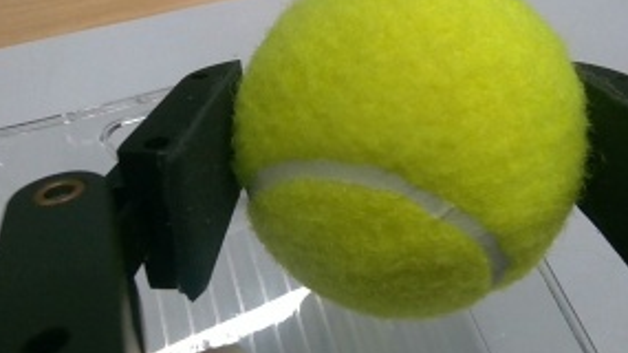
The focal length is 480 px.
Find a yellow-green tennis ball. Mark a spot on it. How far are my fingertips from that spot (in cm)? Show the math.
Where the fingertips would meet: at (393, 116), depth ≈ 10.8 cm
Yellow-green tennis ball: at (408, 137), depth ≈ 6.0 cm
Forward = object depth - fingertip depth = 6.0 - 10.8 = -4.8 cm
Right of the fingertips ≈ 0.0 cm
Down from the fingertips ≈ 0.5 cm
Straight-line distance = √(forward² + right² + down²) = √((-4.8)² + 0.0² + 0.5²) = 4.8 cm
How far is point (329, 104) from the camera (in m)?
0.06
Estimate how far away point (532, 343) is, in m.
0.20
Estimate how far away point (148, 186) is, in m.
0.07
